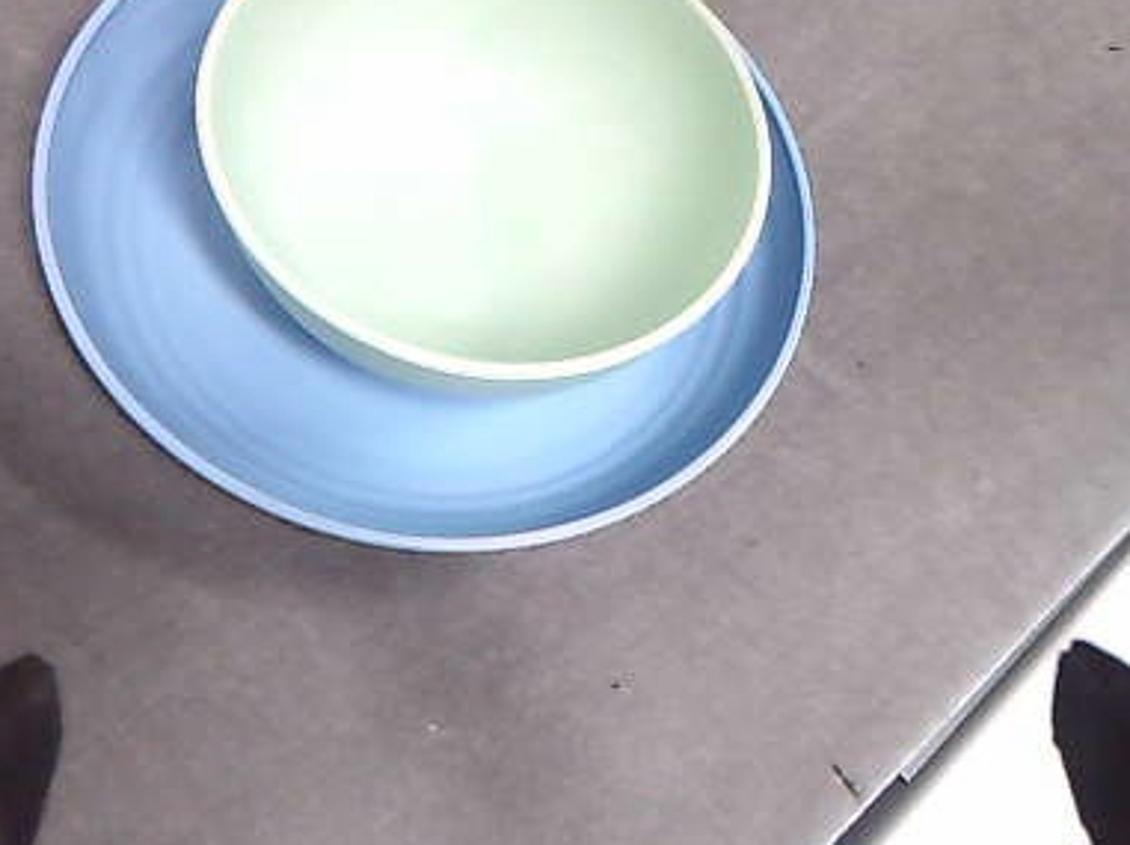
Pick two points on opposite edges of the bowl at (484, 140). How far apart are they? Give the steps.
True span ≈ 14.2 cm
Edge pixels: (200, 139), (766, 139)
Span in pixels = 766 - 200 = 566 px
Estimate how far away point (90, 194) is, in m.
0.344
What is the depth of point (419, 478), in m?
0.333
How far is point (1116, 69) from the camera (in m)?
0.446
